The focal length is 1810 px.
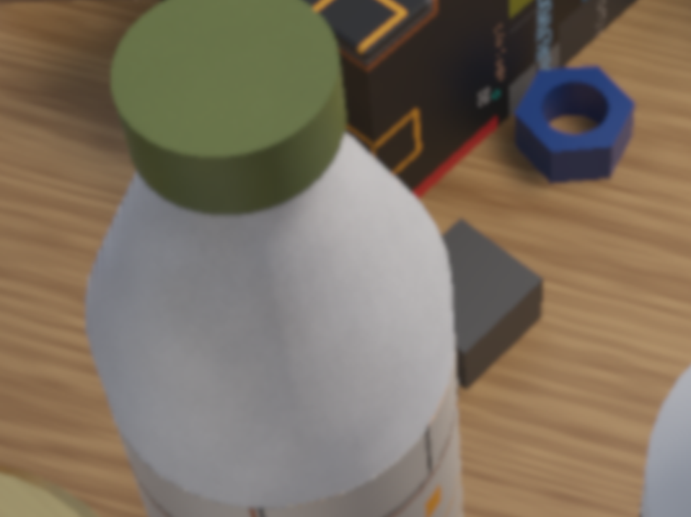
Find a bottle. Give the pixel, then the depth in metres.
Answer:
(280, 370), 0.259 metres

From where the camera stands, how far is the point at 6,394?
1.375ft

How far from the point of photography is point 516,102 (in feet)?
1.478

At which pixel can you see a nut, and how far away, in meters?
(573, 99), 0.447 meters

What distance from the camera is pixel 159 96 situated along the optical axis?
0.236 meters

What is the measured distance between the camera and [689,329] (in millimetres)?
415

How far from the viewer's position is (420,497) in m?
0.301

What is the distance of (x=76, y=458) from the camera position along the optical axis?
40.8 centimetres
